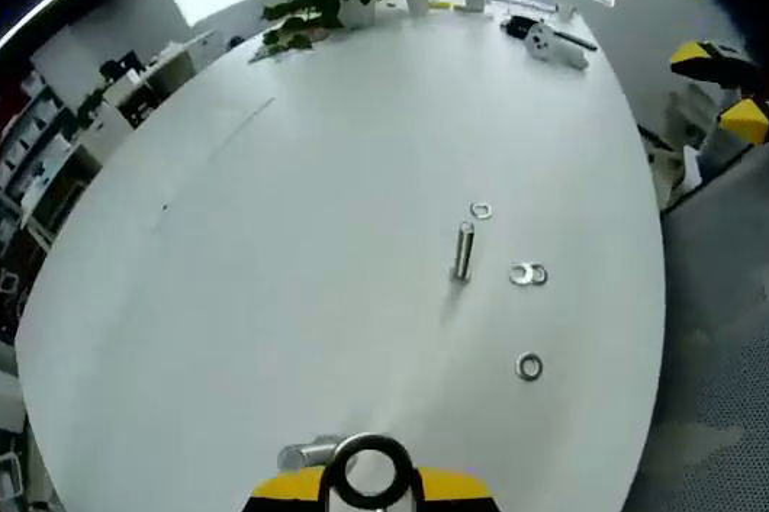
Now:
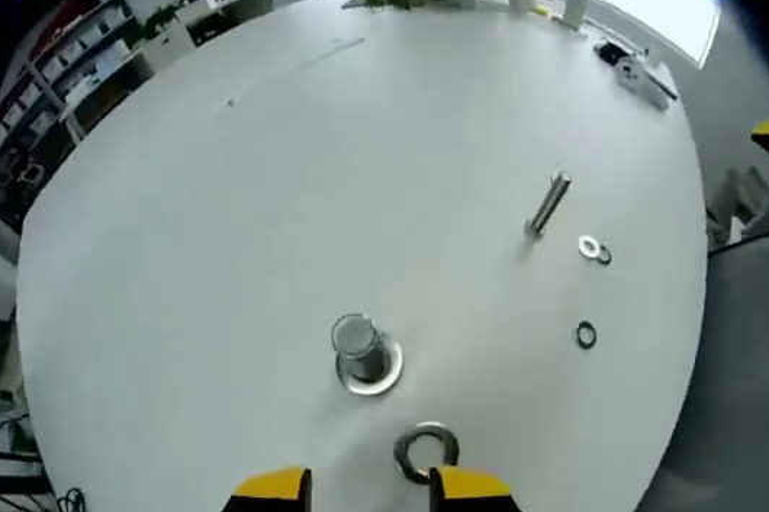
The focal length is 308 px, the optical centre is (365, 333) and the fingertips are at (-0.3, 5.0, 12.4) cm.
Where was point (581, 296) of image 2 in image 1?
[519, 328]
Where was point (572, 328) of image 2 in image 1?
[514, 364]
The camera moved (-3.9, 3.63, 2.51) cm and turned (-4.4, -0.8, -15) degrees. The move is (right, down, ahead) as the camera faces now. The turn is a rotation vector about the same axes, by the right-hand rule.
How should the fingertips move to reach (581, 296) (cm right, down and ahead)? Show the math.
Match in image 1: (519, 328)
Lens distortion: too large to triangulate
Estimated depth ≈ 17.9 cm
Right of the camera ≈ 15.4 cm
Down from the camera ≈ -2.6 cm
From the fingertips = (right, down, depth) - fingertips = (15.4, -2.6, 17.9) - (-0.3, 5.0, 12.4) = (15.7, -7.6, 5.5) cm
Would closing now pinch that exact spot? no
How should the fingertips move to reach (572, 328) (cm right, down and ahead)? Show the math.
Match in image 1: (514, 364)
Lens distortion: too large to triangulate
Estimated depth ≈ 17.3 cm
Right of the camera ≈ 13.9 cm
Down from the camera ≈ -0.3 cm
From the fingertips = (right, down, depth) - fingertips = (13.9, -0.3, 17.3) - (-0.3, 5.0, 12.4) = (14.2, -5.3, 4.9) cm
Would closing now pinch that exact spot? no
